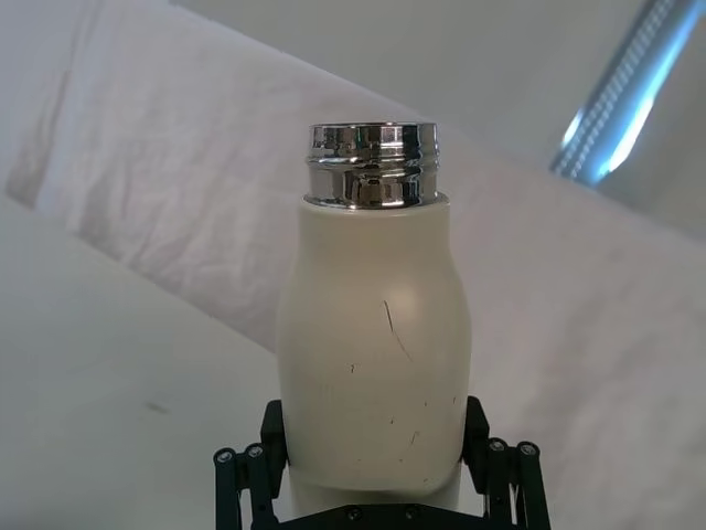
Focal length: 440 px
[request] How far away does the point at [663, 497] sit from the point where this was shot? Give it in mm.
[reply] 472 mm
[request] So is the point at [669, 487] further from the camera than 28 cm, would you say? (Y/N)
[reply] Y
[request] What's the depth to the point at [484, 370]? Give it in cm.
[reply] 50.0 cm
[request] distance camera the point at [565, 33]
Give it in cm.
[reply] 61.2 cm
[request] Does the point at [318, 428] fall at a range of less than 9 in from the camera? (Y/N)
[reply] Y
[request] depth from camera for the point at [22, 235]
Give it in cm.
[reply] 49.1 cm
